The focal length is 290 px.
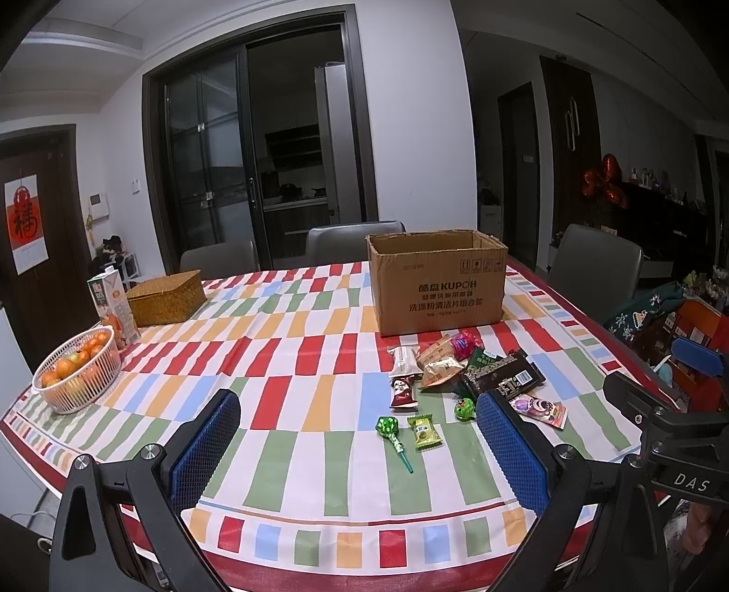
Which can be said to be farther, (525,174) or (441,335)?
(525,174)

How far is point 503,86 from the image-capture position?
2.507 m

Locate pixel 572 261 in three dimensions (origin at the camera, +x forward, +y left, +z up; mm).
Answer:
(833, -748, 135)

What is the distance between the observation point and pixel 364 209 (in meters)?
1.612

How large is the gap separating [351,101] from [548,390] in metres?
1.695

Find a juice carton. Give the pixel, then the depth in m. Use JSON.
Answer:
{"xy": [112, 301], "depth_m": 0.487}

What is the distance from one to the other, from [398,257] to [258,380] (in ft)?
0.947

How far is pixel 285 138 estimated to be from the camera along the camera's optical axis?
3.249m

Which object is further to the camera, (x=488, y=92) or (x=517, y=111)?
(x=488, y=92)

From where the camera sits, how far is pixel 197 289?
707mm

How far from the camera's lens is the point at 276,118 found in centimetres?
308.4

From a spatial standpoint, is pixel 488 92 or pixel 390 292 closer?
pixel 390 292

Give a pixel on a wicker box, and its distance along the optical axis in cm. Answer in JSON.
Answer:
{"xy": [168, 296], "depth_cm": 60.0}

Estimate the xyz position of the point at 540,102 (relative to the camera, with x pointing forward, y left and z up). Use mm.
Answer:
(1922, -1712, 1905)

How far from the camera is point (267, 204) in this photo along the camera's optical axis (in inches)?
142.94

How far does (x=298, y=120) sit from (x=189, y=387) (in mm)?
3664

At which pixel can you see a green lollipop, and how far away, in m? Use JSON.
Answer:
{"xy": [392, 431], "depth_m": 0.290}

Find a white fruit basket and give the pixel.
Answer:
[77,371]

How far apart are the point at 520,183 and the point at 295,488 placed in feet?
12.090

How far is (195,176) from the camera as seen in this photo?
62.94 inches

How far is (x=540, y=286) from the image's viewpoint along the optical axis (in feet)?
2.098

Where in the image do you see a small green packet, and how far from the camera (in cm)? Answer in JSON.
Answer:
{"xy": [423, 431], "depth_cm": 28.6}
